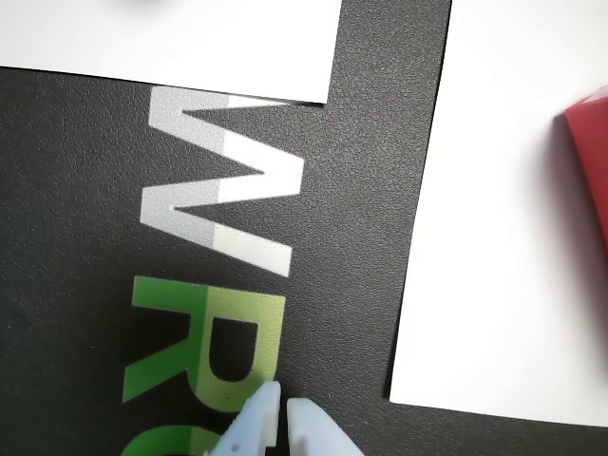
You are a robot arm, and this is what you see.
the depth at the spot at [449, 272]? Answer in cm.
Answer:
It's about 9.8 centimeters away.
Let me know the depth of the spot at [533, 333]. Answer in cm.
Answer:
Looks like 9.9 centimeters.
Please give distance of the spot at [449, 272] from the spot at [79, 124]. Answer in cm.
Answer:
About 11.6 centimeters, straight-line.
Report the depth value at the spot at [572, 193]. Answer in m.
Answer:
It's roughly 0.095 meters from the lens.
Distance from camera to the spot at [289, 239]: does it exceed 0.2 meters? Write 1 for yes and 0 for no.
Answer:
0
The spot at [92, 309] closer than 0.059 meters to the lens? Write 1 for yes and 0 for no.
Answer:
0
